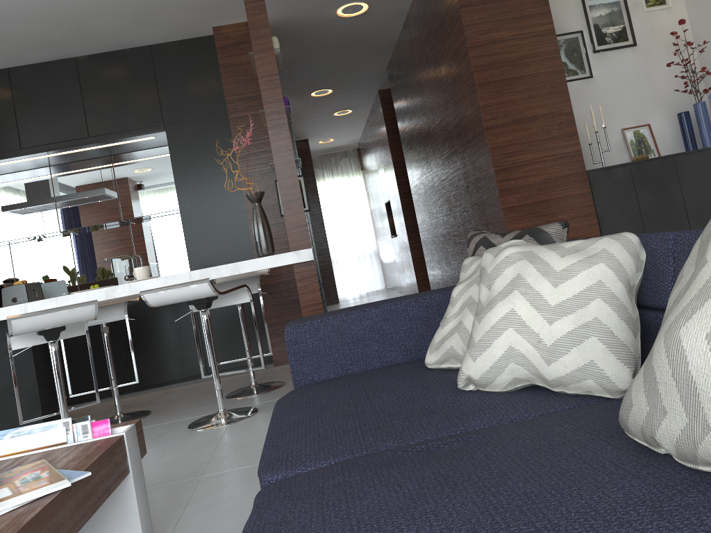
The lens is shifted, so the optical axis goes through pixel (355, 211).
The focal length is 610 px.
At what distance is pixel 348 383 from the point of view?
1778 mm

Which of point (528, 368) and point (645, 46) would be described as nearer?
point (528, 368)

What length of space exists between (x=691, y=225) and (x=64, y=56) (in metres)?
4.49

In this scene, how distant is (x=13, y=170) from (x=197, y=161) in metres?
1.58

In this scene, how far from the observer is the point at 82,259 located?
517 centimetres

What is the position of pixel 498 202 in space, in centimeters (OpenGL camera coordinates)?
(85, 6, -365)

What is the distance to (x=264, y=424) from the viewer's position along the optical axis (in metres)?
2.82

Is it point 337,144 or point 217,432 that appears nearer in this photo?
point 217,432

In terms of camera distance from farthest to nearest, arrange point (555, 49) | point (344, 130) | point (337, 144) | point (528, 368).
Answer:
point (337, 144) > point (344, 130) > point (555, 49) > point (528, 368)

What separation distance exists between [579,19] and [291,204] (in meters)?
2.49

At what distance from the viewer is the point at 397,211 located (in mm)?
7611

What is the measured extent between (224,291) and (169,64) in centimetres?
240

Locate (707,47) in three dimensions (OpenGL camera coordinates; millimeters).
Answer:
(2364, 1105, -4123)

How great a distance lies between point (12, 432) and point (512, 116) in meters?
2.97

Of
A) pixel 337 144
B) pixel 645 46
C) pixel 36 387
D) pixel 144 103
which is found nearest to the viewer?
pixel 36 387

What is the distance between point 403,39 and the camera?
542 centimetres

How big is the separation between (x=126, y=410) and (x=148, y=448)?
1169 millimetres

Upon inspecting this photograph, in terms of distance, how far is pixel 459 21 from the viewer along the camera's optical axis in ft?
12.3

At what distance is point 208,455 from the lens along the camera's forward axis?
249 cm

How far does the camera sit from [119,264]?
519 centimetres

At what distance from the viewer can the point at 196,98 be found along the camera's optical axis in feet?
15.3

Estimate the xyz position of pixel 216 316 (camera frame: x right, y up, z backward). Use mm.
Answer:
(-1032, -774, -4548)

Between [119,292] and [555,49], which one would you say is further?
[555,49]
